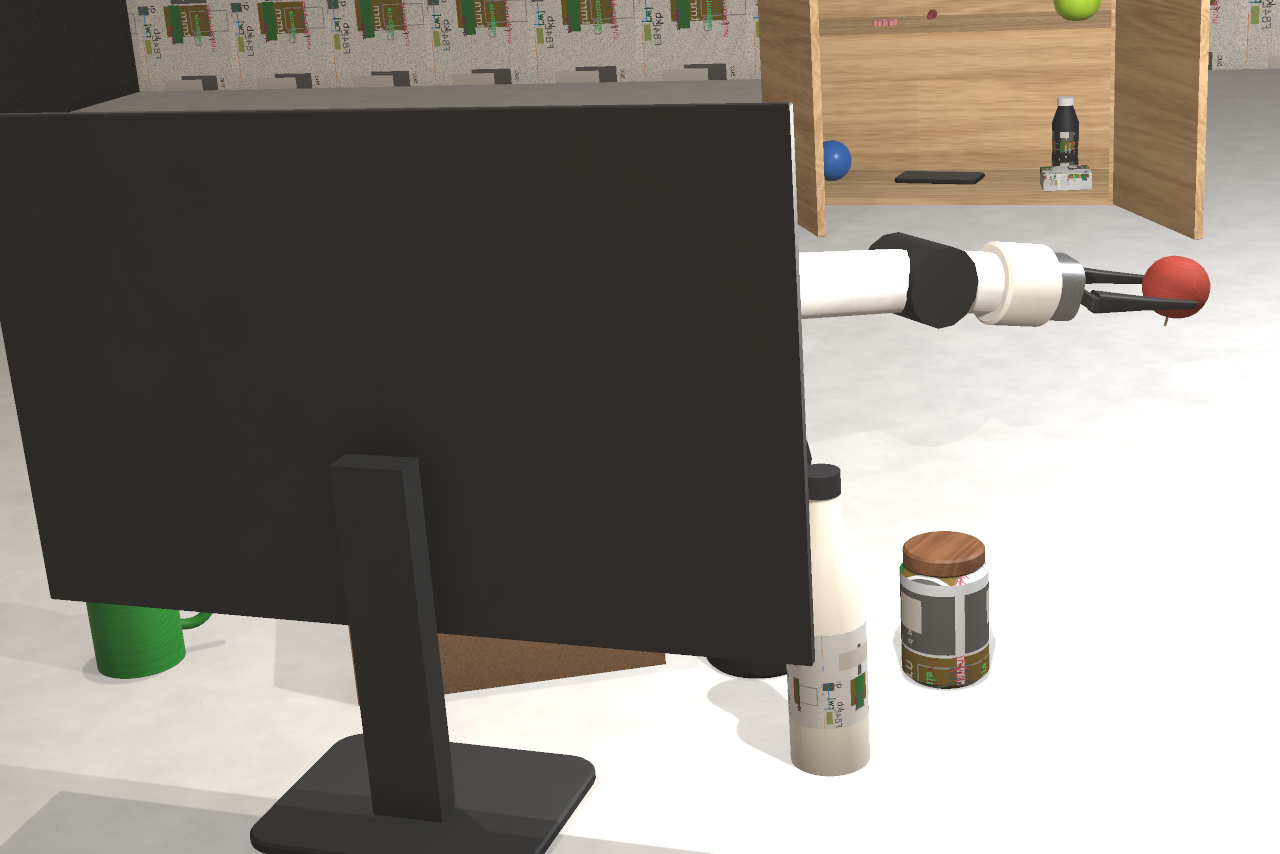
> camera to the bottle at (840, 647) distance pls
About 1.34 metres
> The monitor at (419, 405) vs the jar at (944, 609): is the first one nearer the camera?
Yes
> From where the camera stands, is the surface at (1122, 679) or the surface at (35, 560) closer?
The surface at (1122, 679)
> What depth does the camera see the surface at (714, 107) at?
About 1.12 metres
